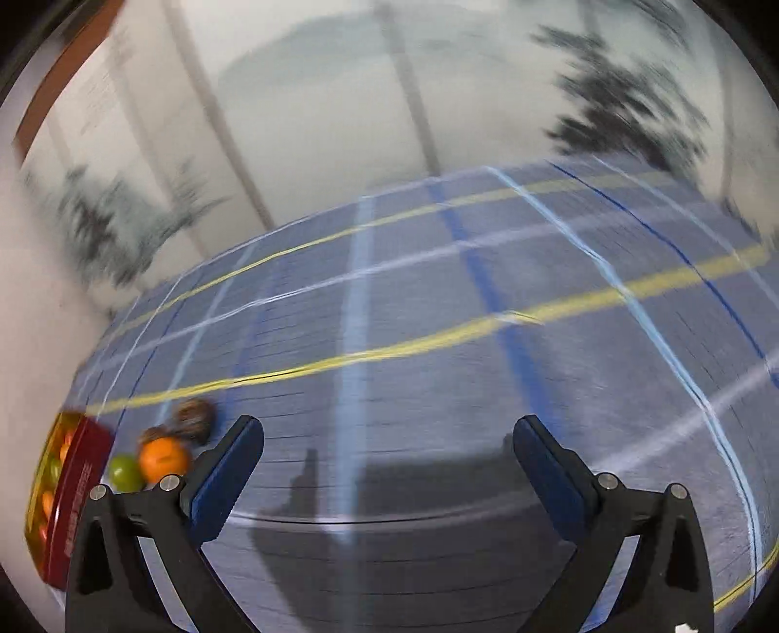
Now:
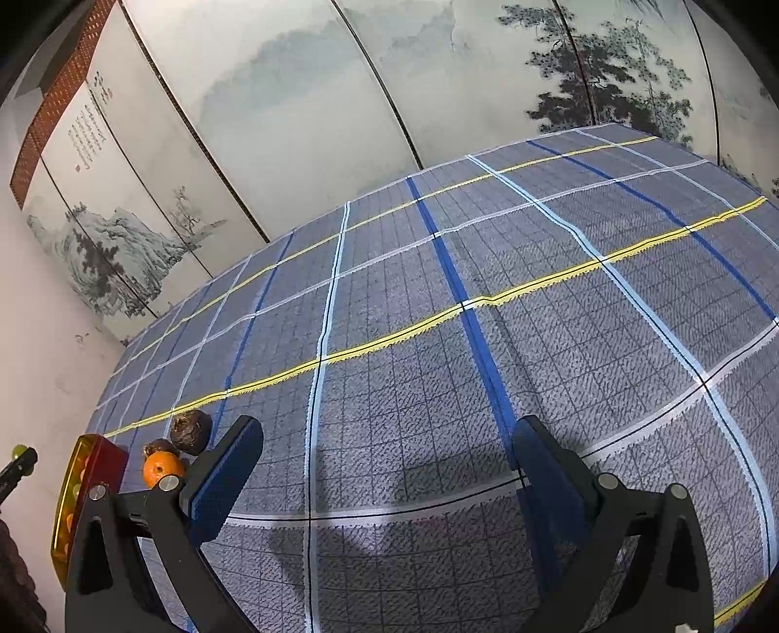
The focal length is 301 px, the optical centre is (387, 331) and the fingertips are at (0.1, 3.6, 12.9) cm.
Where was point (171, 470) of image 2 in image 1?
[175, 463]
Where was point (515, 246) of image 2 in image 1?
[541, 265]
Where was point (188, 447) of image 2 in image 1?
[194, 436]
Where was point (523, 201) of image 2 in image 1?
[546, 221]
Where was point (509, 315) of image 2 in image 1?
[539, 331]
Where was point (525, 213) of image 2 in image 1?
[548, 233]
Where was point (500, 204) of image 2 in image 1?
[524, 220]
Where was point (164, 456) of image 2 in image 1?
[166, 447]
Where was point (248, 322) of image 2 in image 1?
[257, 308]
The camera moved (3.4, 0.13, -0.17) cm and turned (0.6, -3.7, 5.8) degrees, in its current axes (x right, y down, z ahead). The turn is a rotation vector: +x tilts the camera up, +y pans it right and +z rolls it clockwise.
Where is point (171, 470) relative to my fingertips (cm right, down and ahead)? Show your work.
Same point in image 1: (175, 463)
Lens distortion: too large to triangulate
Depth by eye ≈ 16.8 cm
Right of the camera ≈ -16.6 cm
Down from the camera ≈ 10.7 cm
From the fingertips = (right, down, depth) - fingertips = (-16.6, 10.7, 16.8) - (0.1, 3.6, 12.9) = (-16.7, 7.1, 3.9) cm
Is that point where the fingertips would close? no
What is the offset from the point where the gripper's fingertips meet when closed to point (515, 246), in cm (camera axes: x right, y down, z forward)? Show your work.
Same point in image 1: (541, 265)
Lens distortion: too large to triangulate
Depth by eye ≈ 20.8 cm
Right of the camera ≈ 9.7 cm
Down from the camera ≈ -6.5 cm
From the fingertips = (right, down, depth) - fingertips = (9.7, -6.5, 20.8) - (0.1, 3.6, 12.9) = (9.6, -10.1, 7.9) cm
Is that point where the fingertips would close? no
